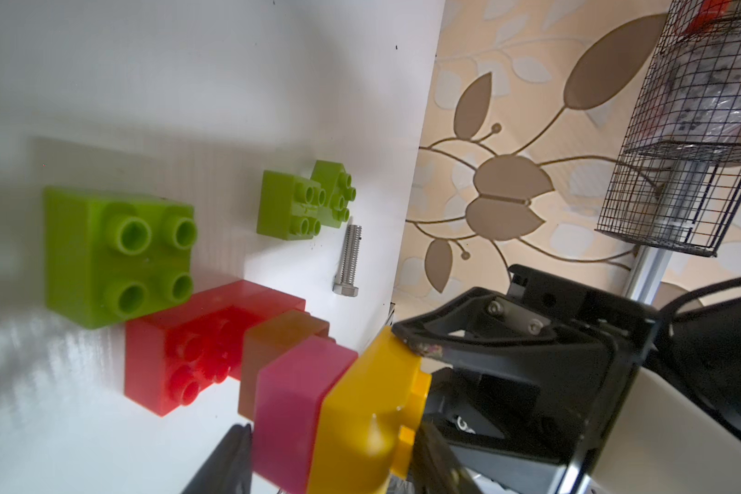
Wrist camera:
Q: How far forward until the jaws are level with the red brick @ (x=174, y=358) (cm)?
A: Around 1.6 cm forward.
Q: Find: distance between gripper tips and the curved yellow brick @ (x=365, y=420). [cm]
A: Roughly 2.2 cm.
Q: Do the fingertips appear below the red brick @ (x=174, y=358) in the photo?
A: Yes.
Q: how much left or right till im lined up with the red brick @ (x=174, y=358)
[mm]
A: Probably 53 mm left.
